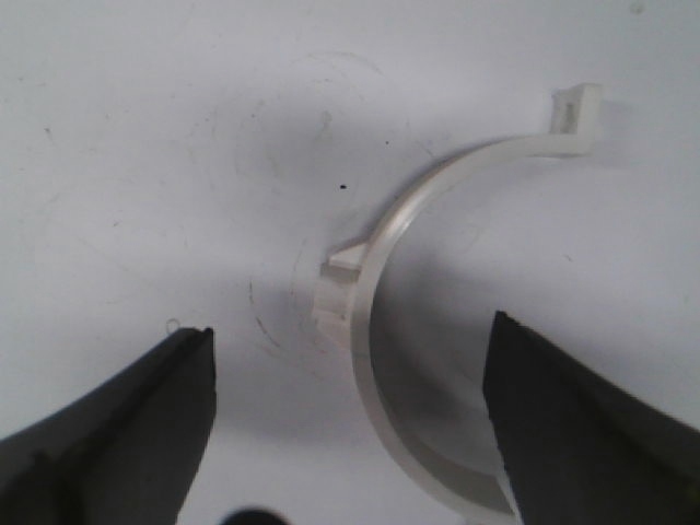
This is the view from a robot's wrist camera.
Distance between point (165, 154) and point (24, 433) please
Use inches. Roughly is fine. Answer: 5
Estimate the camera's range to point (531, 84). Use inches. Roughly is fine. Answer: 7
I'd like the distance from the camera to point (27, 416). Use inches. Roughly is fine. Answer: 7
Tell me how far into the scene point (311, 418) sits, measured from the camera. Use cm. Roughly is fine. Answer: 18
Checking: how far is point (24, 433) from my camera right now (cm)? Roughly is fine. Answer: 7
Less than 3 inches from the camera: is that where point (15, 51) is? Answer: Nope.
